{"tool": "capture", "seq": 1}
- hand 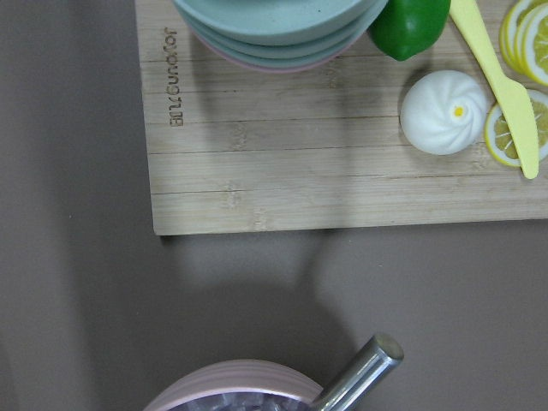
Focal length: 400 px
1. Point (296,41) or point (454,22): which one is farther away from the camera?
point (454,22)
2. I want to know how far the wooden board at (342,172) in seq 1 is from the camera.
30.9 centimeters
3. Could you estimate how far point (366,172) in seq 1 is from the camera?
31.0 centimeters
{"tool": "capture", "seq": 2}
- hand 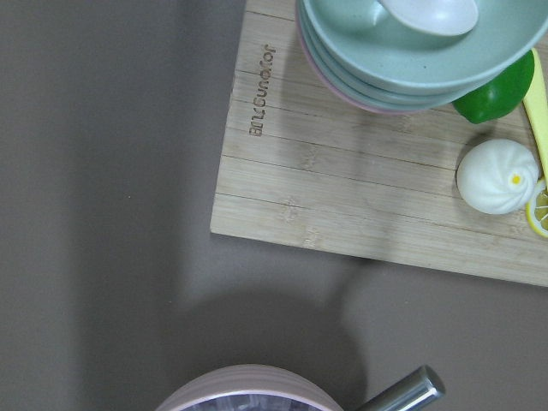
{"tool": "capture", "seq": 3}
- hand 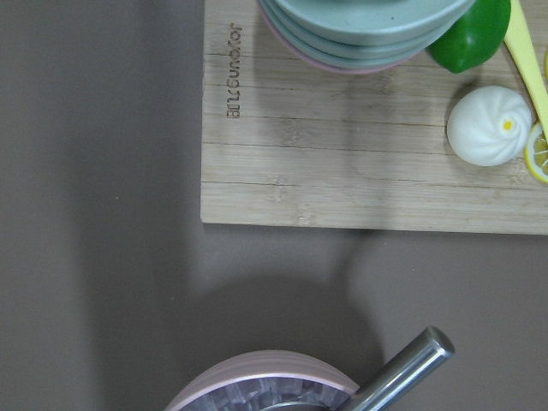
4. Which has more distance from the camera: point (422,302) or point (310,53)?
point (422,302)
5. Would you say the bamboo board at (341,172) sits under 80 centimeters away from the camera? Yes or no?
yes
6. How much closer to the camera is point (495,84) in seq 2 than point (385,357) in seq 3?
8.4 centimeters
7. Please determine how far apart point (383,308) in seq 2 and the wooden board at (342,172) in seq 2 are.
13.3 centimeters
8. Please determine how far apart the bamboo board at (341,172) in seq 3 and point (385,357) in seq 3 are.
17.6 centimeters
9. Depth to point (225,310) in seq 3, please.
34.7 centimeters
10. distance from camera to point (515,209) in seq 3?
32.9 centimeters
